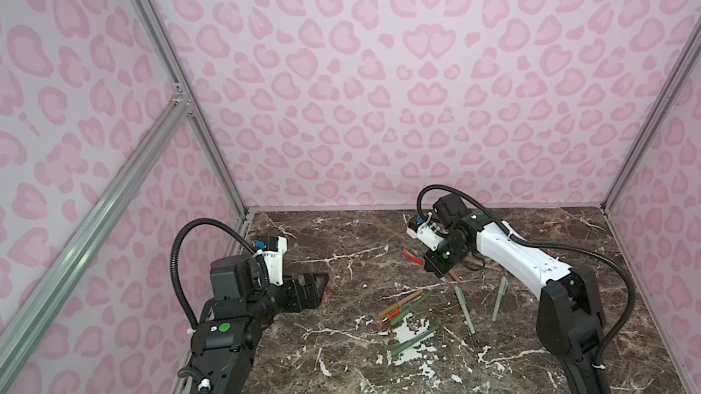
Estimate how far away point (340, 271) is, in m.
1.08
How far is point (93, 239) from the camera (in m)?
0.66
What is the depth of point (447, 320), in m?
0.98
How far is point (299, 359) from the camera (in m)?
0.92
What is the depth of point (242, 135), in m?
1.07
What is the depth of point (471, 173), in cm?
117.5
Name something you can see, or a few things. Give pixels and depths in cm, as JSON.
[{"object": "red pen in cluster", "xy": [384, 321], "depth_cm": 97.0}, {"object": "green pen front", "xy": [434, 328], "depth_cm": 96.0}, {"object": "green pen in cluster", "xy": [410, 308], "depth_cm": 99.5}, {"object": "green pen", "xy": [459, 292], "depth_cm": 102.2}, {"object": "brown pen in cluster", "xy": [420, 293], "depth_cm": 102.6}]
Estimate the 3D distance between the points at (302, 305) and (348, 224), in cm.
52.9
